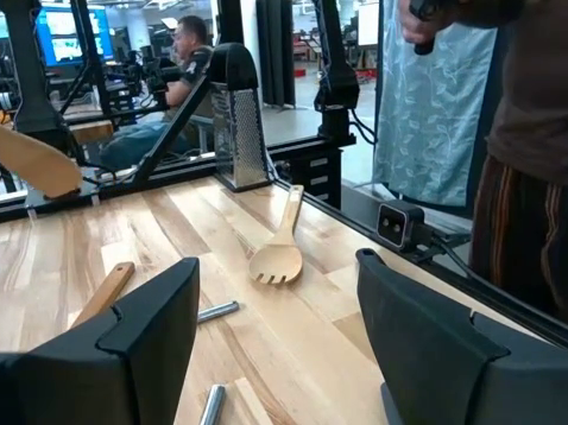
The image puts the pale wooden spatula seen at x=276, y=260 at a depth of 45 cm.
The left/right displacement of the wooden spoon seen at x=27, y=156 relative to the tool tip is 23 cm left.
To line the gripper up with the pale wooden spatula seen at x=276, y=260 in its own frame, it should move 2 cm right and 15 cm down.
